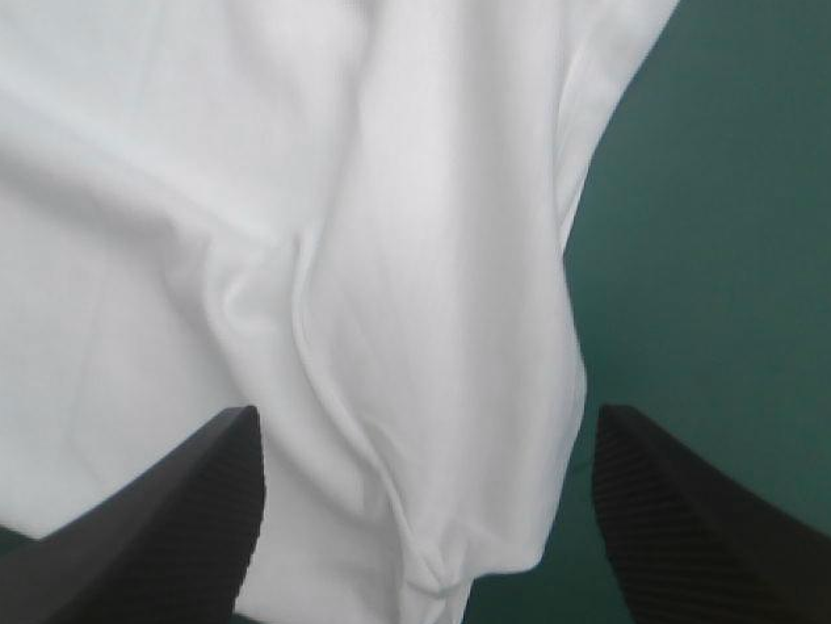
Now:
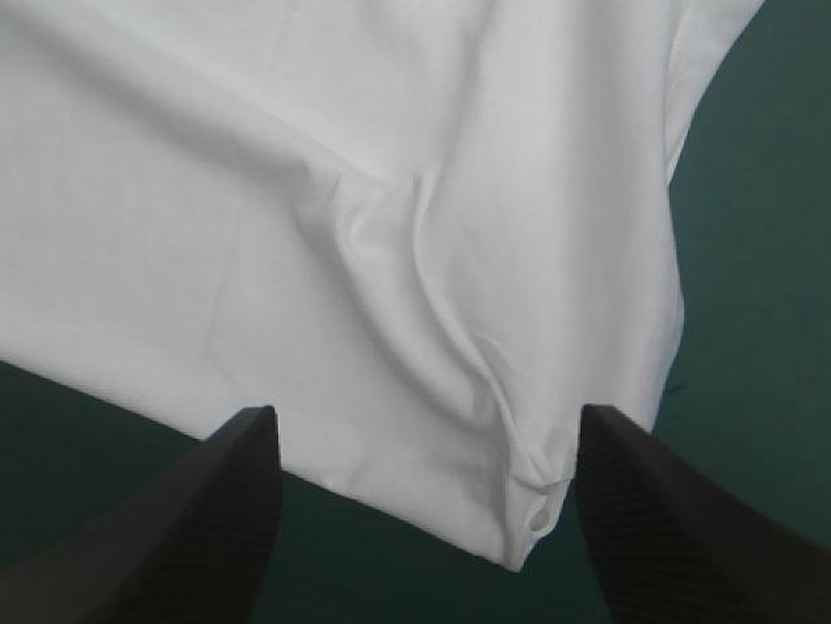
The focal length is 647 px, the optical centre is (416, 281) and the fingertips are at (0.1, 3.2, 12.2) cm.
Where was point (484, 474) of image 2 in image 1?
[378, 578]
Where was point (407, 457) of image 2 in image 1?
[296, 562]
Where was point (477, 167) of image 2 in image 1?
[359, 228]
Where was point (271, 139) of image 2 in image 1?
[135, 198]
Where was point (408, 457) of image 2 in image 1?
[297, 562]
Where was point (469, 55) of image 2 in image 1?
[350, 99]
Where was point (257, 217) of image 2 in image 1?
[122, 283]
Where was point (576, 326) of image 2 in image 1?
[471, 406]
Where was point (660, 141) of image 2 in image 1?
[552, 198]
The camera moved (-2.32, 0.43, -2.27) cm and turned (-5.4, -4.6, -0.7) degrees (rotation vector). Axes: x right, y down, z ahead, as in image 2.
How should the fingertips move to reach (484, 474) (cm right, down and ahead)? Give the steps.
Match in image 1: (378, 578)
Lens distortion: small
Without the rotation = (378, 578) rotated by (5.4, 4.6, 0.7) degrees = (427, 506)
Disparity in x = 427 - 484 = -57 px
Pixels from centre = 427 - 416 = 11 px
Depth = (focal length * move right - pixels from centre * move ahead) / disparity = (647 * (-2.32) - 11 * (-2.27)) / (-57) = (-1501.04 - (-24.97)) / (-57) = -1476.07 / (-57) = 25.9 cm
Right of the camera = (x - centre x) * depth / focal length = (484 - 416) * 25.9 / 647 = 2.7 cm
Down from the camera = (y - centre y) * depth / focal length = (474 - 281) * 25.9 / 647 = 7.7 cm
From the fingertips = (right, down, depth) - fingertips = (2.7, 7.7, 25.9) - (0.1, 3.2, 12.2) = (2.6, 4.5, 13.7) cm
Would closing now pinch that exact spot? no
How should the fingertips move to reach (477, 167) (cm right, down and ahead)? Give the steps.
Match in image 1: (359, 228)
Lens distortion: small
Without the rotation = (359, 228) rotated by (5.4, 4.6, 0.7) degrees = (412, 166)
Disparity in x = 412 - 477 = -65 px
Pixels from centre = 412 - 416 = -4 px
Depth = (focal length * move right - pixels from centre * move ahead) / disparity = (647 * (-2.32) - (-4) * (-2.27)) / (-65) = (-1501.04 - 9.08) / (-65) = -1510.12 / (-65) = 23.2 cm
Right of the camera = (x - centre x) * depth / focal length = (477 - 416) * 23.2 / 647 = 2.2 cm
Down from the camera = (y - centre y) * depth / focal length = (167 - 281) * 23.2 / 647 = -4.1 cm
From the fingertips = (right, down, depth) - fingertips = (2.2, -4.1, 23.2) - (0.1, 3.2, 12.2) = (2.1, -7.3, 11.0) cm
Would closing now pinch that exact spot? no
